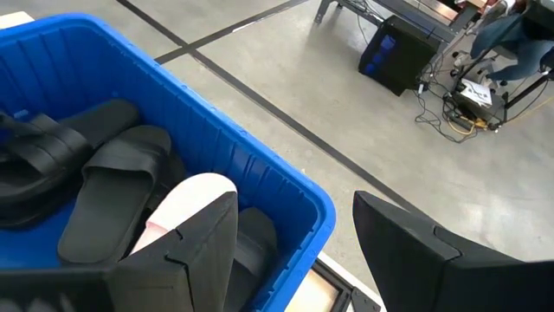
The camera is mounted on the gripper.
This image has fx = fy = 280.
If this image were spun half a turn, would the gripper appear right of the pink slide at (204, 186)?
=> no
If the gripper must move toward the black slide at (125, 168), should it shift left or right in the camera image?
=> left
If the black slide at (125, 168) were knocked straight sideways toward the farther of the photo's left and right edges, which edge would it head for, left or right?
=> right
